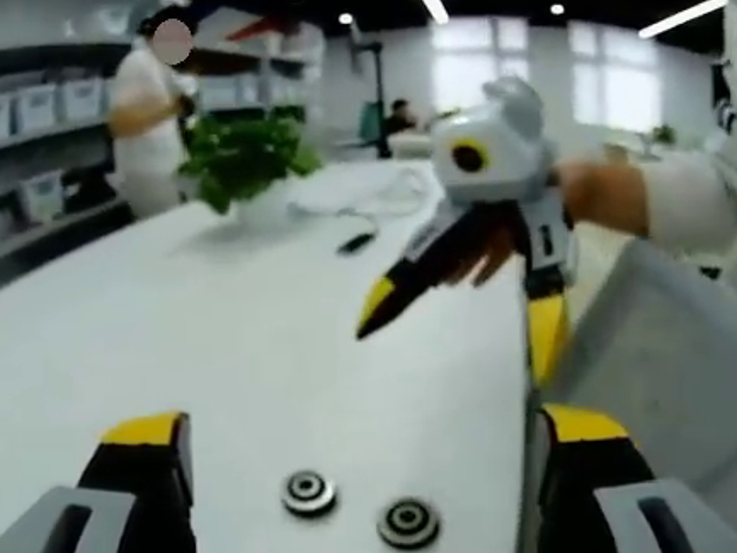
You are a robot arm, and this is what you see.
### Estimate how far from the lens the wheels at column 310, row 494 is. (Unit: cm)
23.6

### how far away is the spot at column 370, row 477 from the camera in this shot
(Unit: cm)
27.2

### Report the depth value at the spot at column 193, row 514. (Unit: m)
0.224

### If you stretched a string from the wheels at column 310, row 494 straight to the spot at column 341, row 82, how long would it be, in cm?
546.1

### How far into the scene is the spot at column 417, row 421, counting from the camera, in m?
0.329

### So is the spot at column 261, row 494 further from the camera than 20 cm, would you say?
Yes

